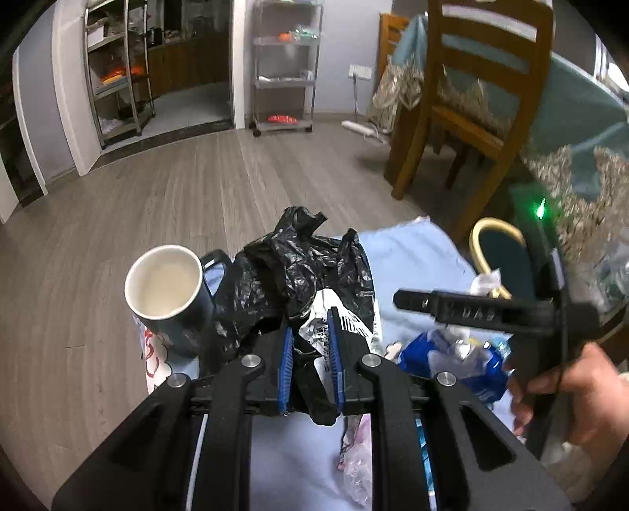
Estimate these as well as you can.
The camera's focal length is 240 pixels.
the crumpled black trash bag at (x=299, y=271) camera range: 13 centimeters
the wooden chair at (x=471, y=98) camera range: 47 centimeters
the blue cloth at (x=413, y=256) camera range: 37 centimeters
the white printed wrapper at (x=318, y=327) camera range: 11 centimeters
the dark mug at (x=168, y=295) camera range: 21 centimeters
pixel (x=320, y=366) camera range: 10 centimeters
